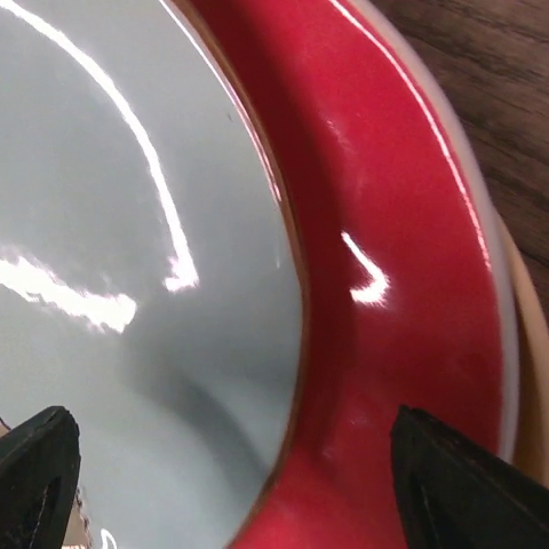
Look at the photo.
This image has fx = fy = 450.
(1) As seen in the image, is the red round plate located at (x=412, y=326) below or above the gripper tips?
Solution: Above
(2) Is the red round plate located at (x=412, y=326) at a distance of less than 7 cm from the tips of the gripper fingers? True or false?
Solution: True
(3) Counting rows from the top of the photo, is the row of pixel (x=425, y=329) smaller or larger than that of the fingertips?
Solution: Smaller
